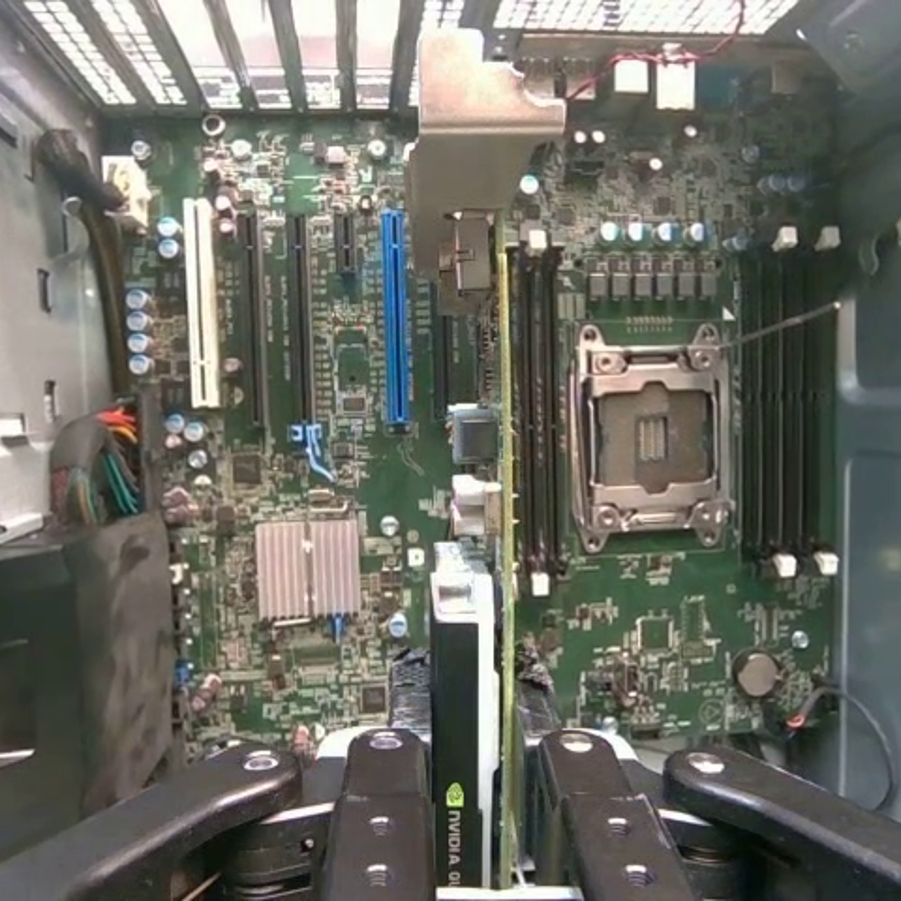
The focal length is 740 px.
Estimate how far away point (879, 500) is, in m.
0.324
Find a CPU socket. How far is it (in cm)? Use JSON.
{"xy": [648, 408], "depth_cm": 33.7}
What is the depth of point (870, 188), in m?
0.319
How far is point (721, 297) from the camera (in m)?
0.339
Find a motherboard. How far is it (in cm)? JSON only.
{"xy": [327, 395], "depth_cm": 32.5}
